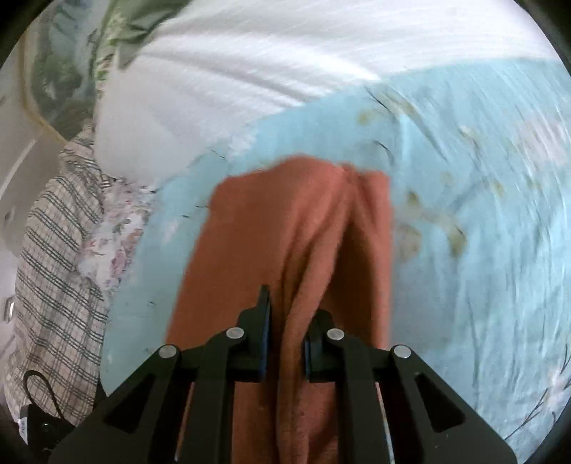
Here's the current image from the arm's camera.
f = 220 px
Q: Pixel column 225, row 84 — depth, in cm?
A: 27.5 cm
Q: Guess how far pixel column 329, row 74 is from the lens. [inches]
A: 9.0 in
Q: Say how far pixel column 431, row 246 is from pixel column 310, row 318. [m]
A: 0.086 m
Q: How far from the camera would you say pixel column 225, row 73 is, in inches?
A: 10.0 in
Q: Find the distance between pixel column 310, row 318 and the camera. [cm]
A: 8.9 cm
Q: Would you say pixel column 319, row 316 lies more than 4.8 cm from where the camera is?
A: Yes
